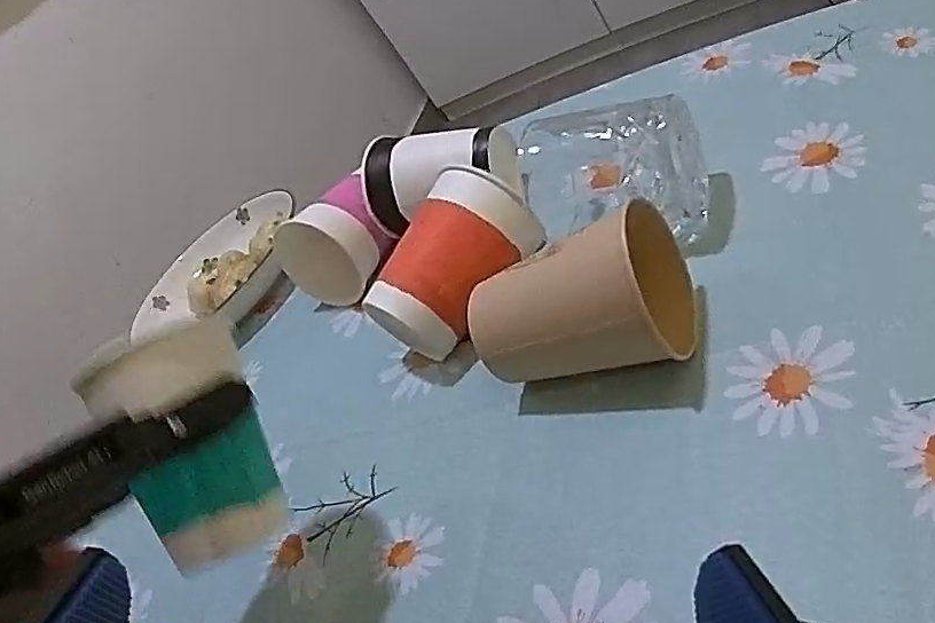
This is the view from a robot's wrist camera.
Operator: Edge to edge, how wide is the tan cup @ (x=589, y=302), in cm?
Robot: ~5.8 centimetres
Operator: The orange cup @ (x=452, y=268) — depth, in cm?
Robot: ~35.9 centimetres
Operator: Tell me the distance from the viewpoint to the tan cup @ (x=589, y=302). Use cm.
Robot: ~26.7 centimetres
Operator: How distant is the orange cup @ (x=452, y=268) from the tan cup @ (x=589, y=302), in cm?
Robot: ~10.6 centimetres
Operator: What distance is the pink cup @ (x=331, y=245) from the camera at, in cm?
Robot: ~45.6 centimetres
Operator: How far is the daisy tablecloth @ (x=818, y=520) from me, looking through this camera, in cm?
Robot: ~20.3 centimetres
